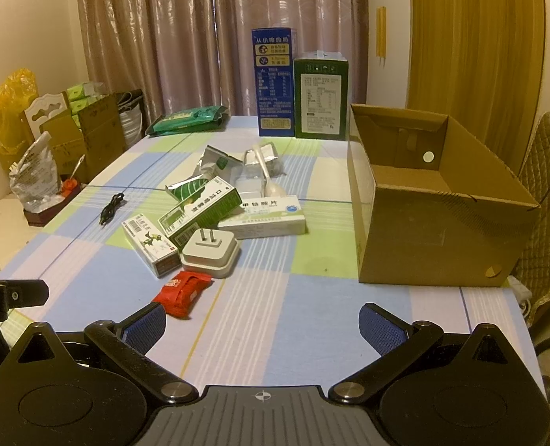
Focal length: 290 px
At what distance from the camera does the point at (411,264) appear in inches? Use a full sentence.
The scene depth at the point at (411,264) is 12.0 inches.

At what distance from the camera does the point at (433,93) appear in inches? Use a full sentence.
The scene depth at the point at (433,93) is 28.5 inches.

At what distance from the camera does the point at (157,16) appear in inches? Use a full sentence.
The scene depth at the point at (157,16) is 52.4 inches.

